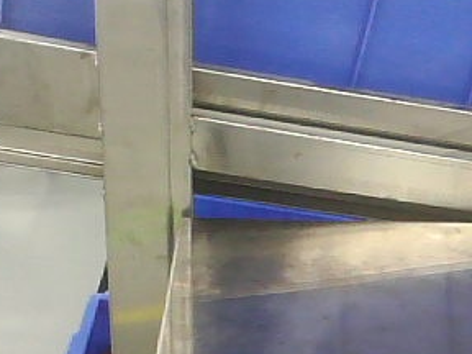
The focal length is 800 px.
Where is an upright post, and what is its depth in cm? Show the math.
Location: (143, 120)
Endpoints: (102, 131), (189, 131)
Apparent span = 189 − 102 = 87 px
Actual span ≈ 6.4 cm
Distance = focal length × actual span ÷ apparent span = 800 × 6.4 ÷ 87 = 58.9 cm
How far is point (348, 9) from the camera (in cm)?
66.4
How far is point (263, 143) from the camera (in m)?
0.607
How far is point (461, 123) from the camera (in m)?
0.645
